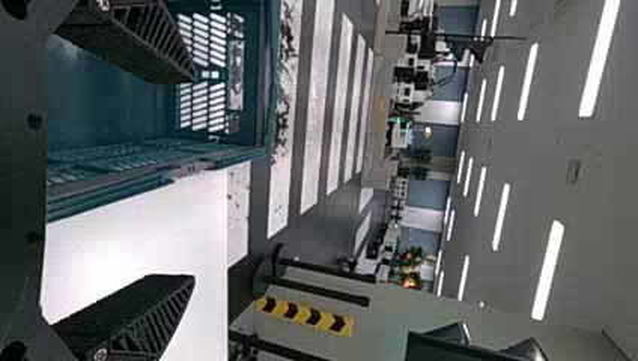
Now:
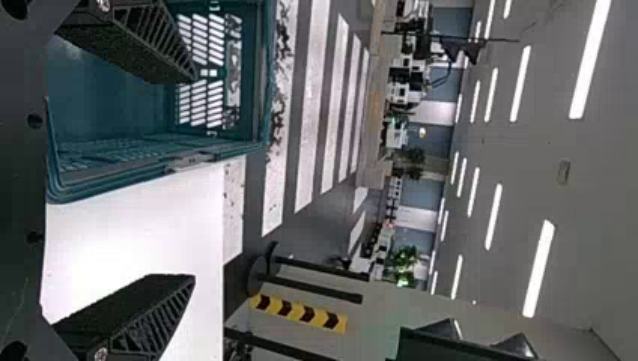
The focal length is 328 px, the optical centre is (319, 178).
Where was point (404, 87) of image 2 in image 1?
[409, 87]
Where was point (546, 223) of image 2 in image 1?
[556, 223]
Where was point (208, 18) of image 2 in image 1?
[209, 18]
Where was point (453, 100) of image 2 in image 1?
[459, 99]
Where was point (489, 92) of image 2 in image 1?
[496, 91]
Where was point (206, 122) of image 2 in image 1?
[208, 126]
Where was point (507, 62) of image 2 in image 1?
[514, 60]
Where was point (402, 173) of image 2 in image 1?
[408, 173]
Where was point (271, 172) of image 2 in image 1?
[276, 173]
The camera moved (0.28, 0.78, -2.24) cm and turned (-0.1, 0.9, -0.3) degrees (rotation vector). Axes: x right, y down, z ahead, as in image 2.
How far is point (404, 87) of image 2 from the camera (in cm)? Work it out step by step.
In image 1: (409, 87)
Lens distortion: small
With the camera's turn undone = (409, 87) rotated by (0.1, -0.9, 0.3) degrees = (404, 87)
Shift in x = 404 - 404 = 0 px, too small to triangulate
Depth ≈ 882.3 cm
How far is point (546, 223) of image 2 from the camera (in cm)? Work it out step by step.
In image 1: (556, 223)
Lens distortion: small
With the camera's turn undone = (556, 223) rotated by (0.1, -0.9, 0.3) degrees = (548, 223)
Shift in x = 548 - 546 = 2 px, too small to triangulate
Depth ≈ 370.9 cm
